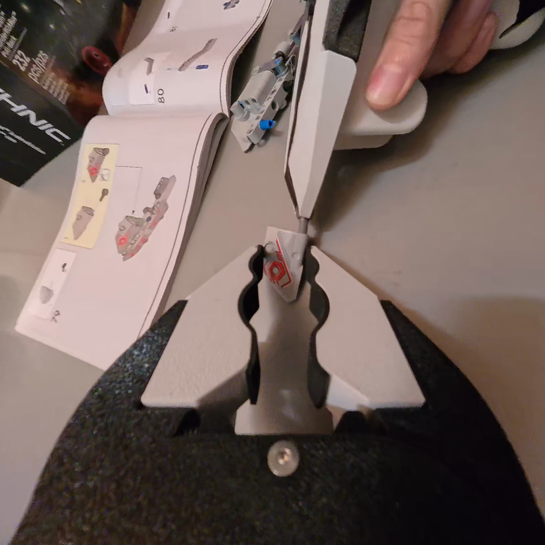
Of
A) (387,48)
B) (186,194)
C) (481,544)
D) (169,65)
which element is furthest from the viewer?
(169,65)

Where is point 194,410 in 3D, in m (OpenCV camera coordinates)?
(-0.018, 0.033, 0.063)

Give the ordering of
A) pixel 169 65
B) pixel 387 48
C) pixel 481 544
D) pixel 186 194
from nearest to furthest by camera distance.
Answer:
pixel 481 544 < pixel 387 48 < pixel 186 194 < pixel 169 65

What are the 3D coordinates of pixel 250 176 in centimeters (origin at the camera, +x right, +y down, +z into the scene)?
(-1.4, -6.6, 18.4)

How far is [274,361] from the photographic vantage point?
0.144 metres

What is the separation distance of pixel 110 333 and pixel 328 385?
0.555 feet

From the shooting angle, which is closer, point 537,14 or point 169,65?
point 537,14

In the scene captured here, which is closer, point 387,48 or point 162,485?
point 162,485

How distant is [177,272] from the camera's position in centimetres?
18.3

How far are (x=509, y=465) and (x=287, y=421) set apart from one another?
10.0 centimetres

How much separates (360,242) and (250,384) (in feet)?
0.342

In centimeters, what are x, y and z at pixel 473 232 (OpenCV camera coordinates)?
(10.1, -2.0, 12.8)

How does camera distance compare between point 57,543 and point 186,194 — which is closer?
point 57,543

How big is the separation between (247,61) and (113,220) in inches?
6.51

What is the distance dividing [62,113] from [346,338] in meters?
0.304

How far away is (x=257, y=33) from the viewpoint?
8.74 inches

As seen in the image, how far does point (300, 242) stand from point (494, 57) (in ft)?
0.517

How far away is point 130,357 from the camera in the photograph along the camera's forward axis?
76mm

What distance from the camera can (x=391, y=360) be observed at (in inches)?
2.83

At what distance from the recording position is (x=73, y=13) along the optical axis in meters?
0.238

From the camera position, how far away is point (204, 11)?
0.830 feet

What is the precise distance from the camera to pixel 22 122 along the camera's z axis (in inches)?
9.21

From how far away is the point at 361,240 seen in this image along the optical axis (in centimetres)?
14.6
